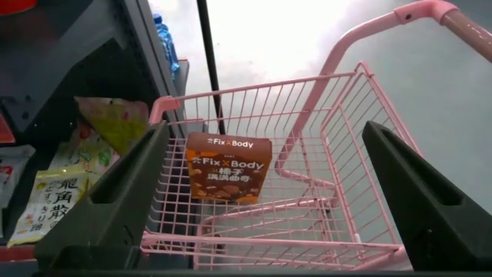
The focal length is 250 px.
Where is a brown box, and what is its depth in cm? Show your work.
Pixel: (229, 158)
Endpoints: (187, 164), (266, 171)
Size in pixels = √((266 - 187)² + (171 - 164)²) = 79 px
Physical size ≈ 13.3 cm
Distance = focal length · physical size / size in pixels = 250 · 13.3 / 79 = 42.1 cm
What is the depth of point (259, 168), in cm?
42.0
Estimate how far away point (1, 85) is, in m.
0.24
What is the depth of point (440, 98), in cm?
164.4
